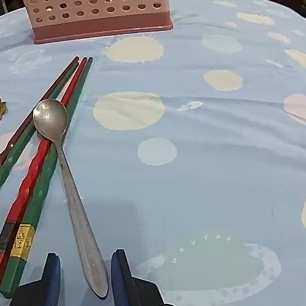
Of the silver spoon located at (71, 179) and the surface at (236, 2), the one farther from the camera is the surface at (236, 2).
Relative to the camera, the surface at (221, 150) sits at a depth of 17.4 centimetres.
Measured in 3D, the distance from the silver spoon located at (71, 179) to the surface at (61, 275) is 6.0 centimetres.
